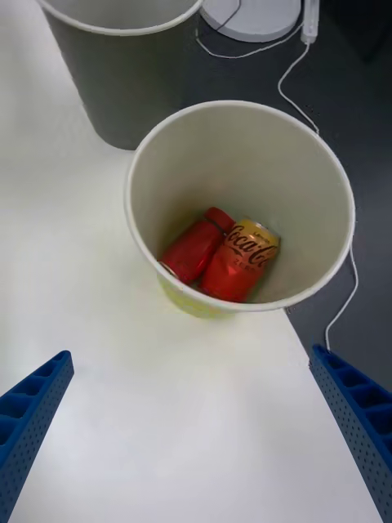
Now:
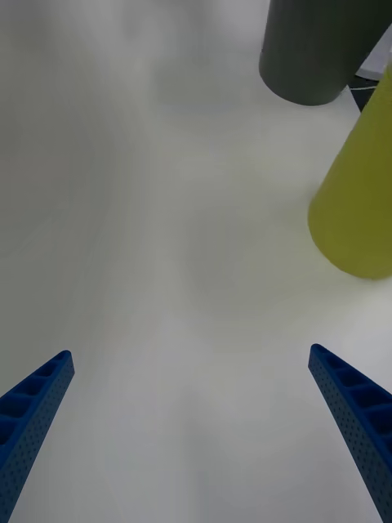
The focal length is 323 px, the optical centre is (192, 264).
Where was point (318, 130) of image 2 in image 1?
hidden
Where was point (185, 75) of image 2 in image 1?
[17, 149]
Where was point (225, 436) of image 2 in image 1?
[107, 502]
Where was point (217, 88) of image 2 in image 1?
[51, 155]
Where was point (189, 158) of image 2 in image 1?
[34, 242]
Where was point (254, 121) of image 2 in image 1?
[93, 183]
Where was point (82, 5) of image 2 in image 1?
out of view
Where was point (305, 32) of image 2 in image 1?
[105, 100]
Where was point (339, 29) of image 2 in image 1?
[133, 96]
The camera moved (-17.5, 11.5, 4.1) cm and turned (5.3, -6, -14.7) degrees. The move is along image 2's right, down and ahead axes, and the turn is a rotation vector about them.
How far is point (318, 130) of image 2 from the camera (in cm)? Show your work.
Match in image 1: hidden, so can't triangulate
Depth ~ 52.0 cm
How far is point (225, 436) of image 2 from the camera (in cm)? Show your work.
Match in image 1: (107, 502)
Lens distortion: too large to triangulate
Depth ~ 33.2 cm
